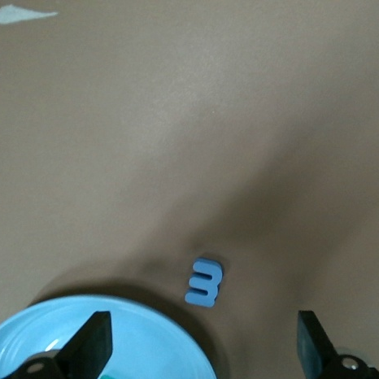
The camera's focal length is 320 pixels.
Is the blue plate near column 149, row 351 beyond where the jaws end up after a 21 centimetres advance along their pointing direction? (yes/no) no
Is the blue plate near column 149, row 351 left or right of the robot hand? Relative to the end effector, the blue plate near column 149, row 351 falls on the left.
In the tool frame, what's the up-or-down component of the offset to the blue plate near column 149, row 351 from the tool axis? I need it in cm. Viewed through the wrist-mounted camera, the blue plate near column 149, row 351 is displaced vertically from the gripper's boresight by 7.0 centimetres down.
